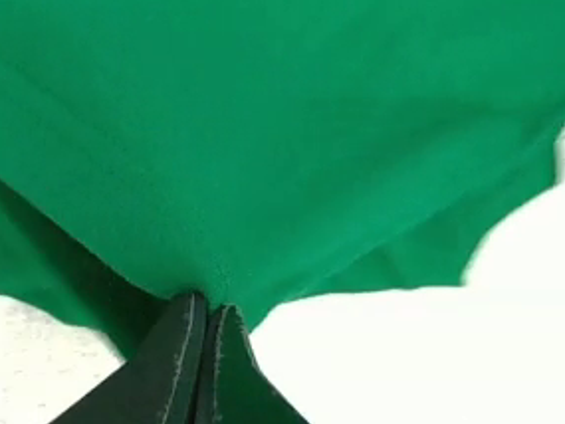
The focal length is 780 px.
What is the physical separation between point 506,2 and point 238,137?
0.122m

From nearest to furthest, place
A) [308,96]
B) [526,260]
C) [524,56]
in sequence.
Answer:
[308,96] < [524,56] < [526,260]

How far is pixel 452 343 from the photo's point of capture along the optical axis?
34.8 cm

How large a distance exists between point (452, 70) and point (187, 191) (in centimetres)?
11.6

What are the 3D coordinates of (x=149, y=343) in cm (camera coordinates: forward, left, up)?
(11.7, 2.0, -2.0)

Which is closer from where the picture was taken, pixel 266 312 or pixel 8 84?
pixel 8 84

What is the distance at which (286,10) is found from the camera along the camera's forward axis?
0.270m

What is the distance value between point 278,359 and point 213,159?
87 mm

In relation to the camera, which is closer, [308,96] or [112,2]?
[112,2]

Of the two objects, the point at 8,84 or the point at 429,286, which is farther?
the point at 429,286

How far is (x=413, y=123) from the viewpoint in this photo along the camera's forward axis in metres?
0.304

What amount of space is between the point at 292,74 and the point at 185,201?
0.059 metres

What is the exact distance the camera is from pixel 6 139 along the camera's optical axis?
0.237m

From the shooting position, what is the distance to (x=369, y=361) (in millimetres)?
328

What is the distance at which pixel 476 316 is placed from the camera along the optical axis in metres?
0.352

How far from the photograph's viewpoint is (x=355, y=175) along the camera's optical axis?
29.5 centimetres

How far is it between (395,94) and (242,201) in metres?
0.072

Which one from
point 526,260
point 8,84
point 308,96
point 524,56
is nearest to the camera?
point 8,84

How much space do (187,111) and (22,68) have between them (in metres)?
0.056

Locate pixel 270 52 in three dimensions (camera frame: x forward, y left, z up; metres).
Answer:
(0.271, 0.004, 0.055)

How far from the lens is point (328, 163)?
29.1cm

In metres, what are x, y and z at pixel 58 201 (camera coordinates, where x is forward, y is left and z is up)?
(0.246, 0.072, 0.003)

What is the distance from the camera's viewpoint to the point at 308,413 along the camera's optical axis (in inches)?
12.58
